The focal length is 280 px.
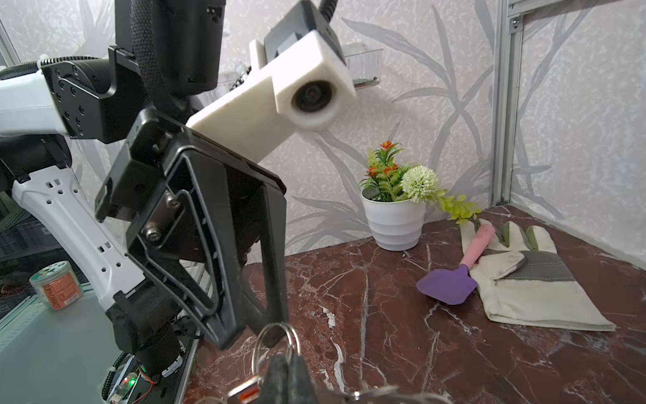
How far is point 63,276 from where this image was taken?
60.3 cm

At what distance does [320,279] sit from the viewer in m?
0.575

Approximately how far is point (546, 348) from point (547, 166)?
15.98 inches

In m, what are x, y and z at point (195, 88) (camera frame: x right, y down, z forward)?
(-0.090, -0.074, 0.187)

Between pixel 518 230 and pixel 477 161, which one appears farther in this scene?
pixel 477 161

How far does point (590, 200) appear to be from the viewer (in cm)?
59.6

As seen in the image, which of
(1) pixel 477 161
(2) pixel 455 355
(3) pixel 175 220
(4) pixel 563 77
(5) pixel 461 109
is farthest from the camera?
(1) pixel 477 161

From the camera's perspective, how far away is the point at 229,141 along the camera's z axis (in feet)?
0.522

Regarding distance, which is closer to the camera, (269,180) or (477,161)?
(269,180)

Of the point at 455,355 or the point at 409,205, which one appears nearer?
the point at 455,355

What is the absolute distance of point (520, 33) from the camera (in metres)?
0.648

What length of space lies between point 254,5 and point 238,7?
0.033 metres

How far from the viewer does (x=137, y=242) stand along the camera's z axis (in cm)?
13.4

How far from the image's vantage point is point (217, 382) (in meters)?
0.394

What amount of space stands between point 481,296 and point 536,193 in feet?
1.169

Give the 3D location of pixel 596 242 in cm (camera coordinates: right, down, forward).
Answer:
(48.1, 6.8, 57.9)

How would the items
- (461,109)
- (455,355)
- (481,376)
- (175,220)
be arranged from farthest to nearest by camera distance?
(461,109) → (455,355) → (481,376) → (175,220)

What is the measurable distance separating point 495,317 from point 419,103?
44.8cm

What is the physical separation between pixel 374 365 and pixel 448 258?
0.899 feet

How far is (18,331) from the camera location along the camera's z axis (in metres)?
0.550

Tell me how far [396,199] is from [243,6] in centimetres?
47.8

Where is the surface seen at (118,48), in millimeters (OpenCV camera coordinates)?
(-145, -103, 182)

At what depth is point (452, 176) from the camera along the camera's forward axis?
2.519 feet
